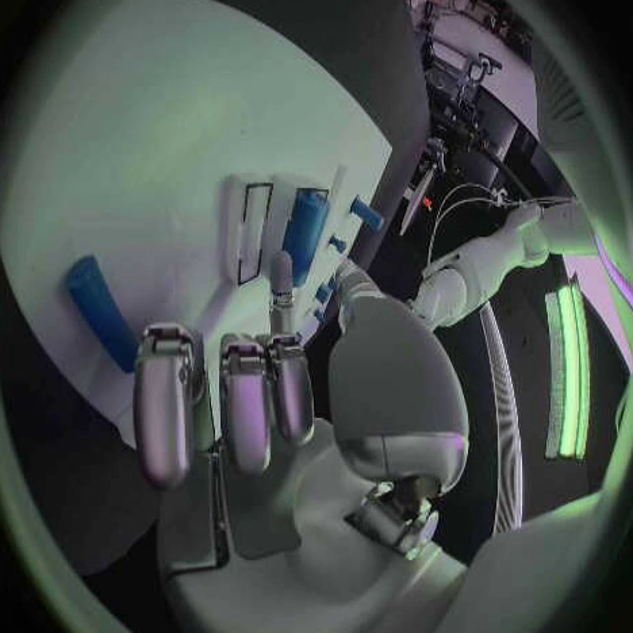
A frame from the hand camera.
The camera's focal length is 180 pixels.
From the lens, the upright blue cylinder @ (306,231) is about 116 millimeters away.
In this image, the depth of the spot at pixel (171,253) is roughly 74 millimeters.
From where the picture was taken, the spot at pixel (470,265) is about 304 millimeters away.
